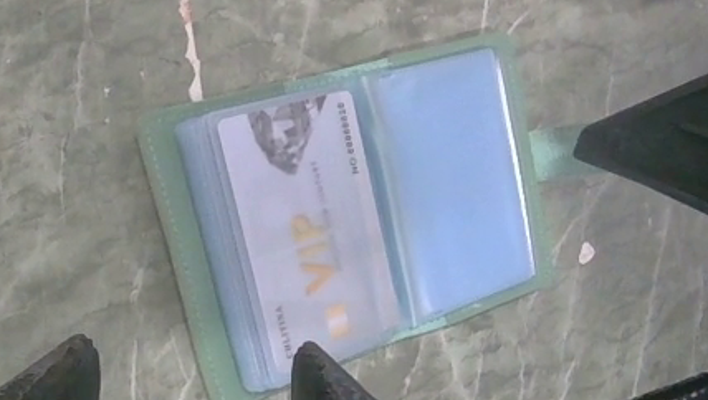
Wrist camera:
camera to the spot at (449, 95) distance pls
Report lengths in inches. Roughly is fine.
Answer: About 11 in.
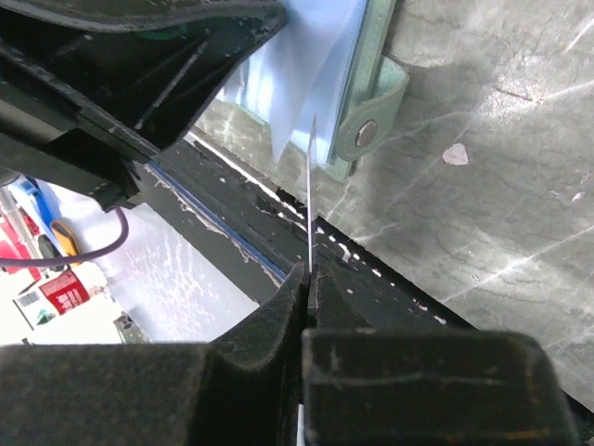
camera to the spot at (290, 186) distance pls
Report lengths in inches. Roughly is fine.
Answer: About 9 in.
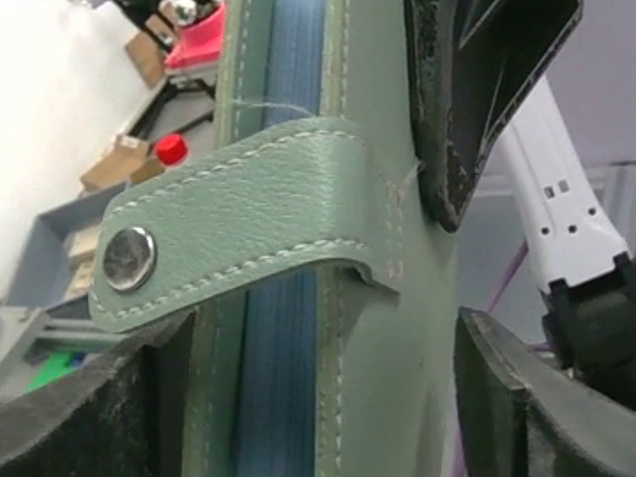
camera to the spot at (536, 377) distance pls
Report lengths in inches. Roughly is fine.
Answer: About 4 in.
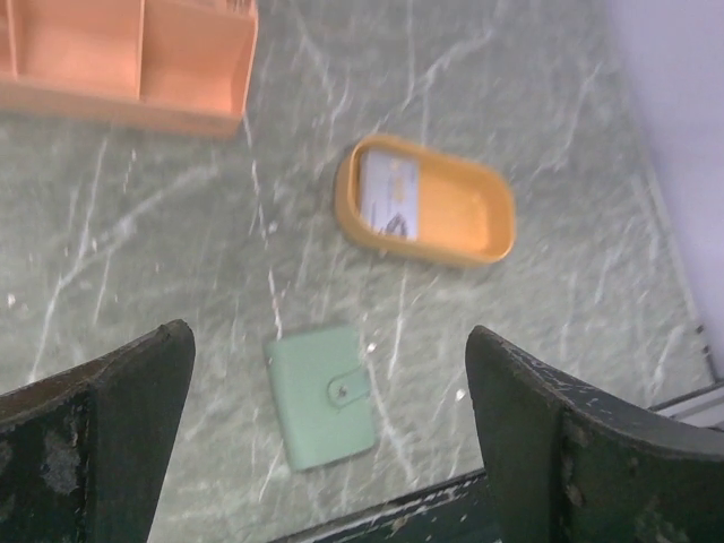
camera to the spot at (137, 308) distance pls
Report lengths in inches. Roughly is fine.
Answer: About 15 in.
